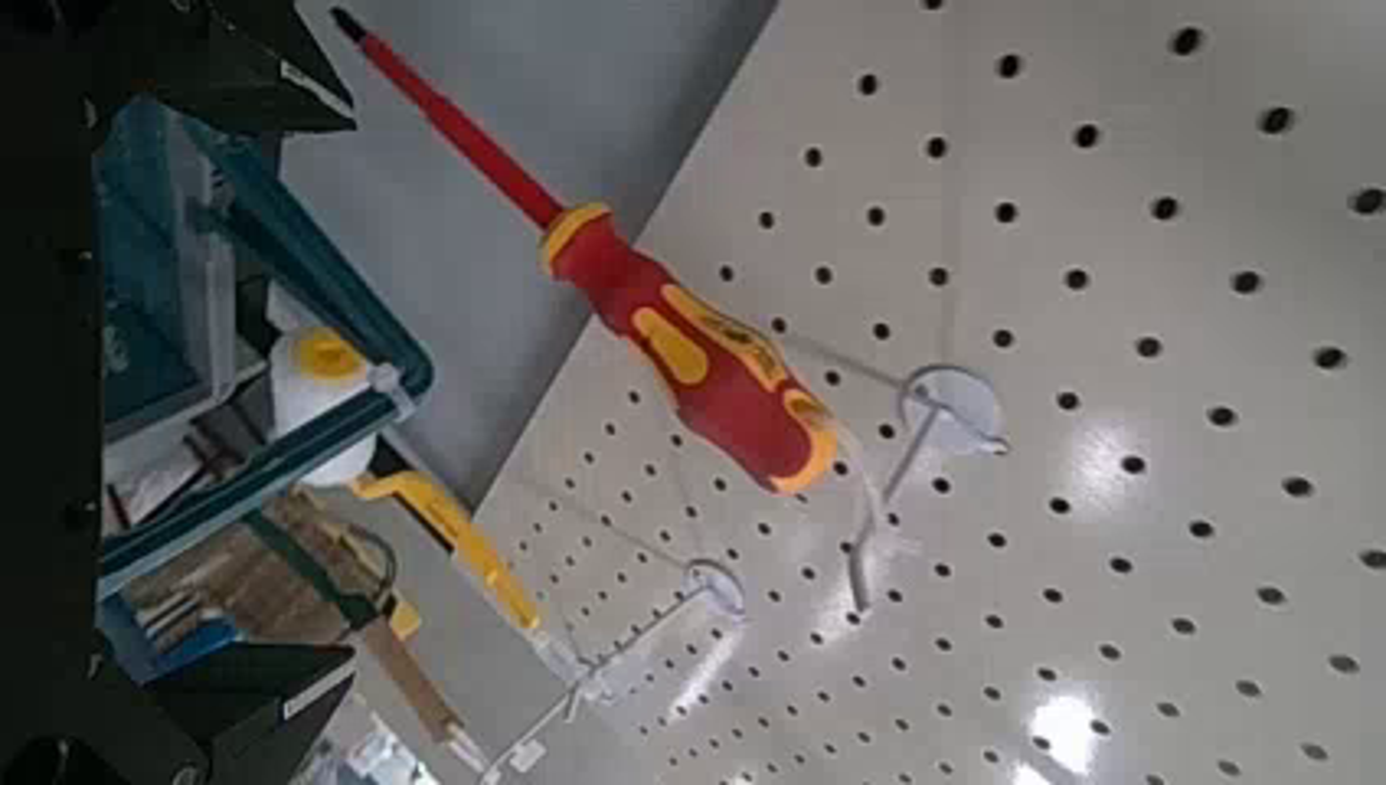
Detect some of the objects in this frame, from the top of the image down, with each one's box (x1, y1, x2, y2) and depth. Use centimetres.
- red yellow screwdriver: [330, 7, 837, 494], 18.5 cm
- teal plastic bin: [98, 118, 435, 599], 23.4 cm
- white pegboard hook: [840, 366, 1010, 612], 24.8 cm
- white pegboard hook: [477, 559, 745, 785], 36.6 cm

